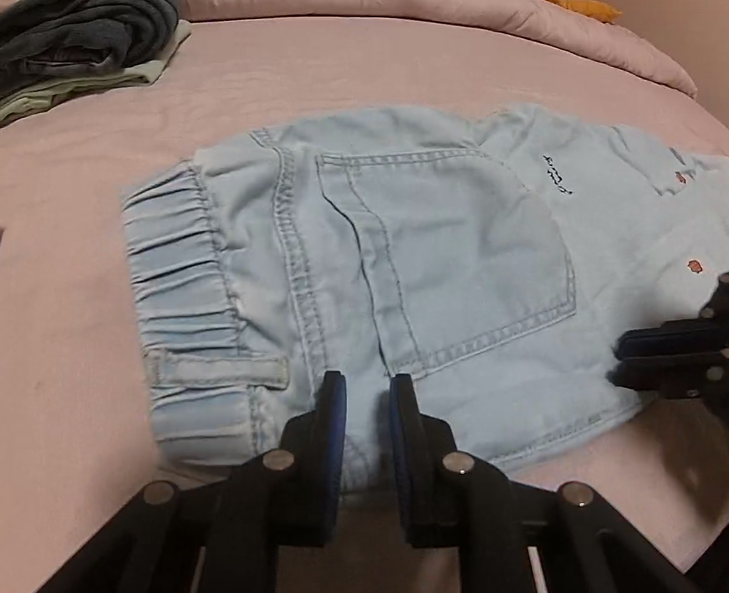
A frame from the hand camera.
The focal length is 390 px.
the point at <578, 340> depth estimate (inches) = 5.9
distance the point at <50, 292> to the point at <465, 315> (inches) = 7.3
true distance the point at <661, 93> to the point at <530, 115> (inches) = 26.0
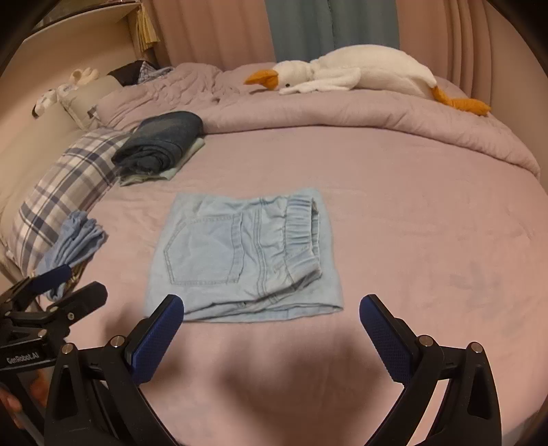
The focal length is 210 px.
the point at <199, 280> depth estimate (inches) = 9.8
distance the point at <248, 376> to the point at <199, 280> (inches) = 5.2
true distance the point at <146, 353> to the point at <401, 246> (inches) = 11.0
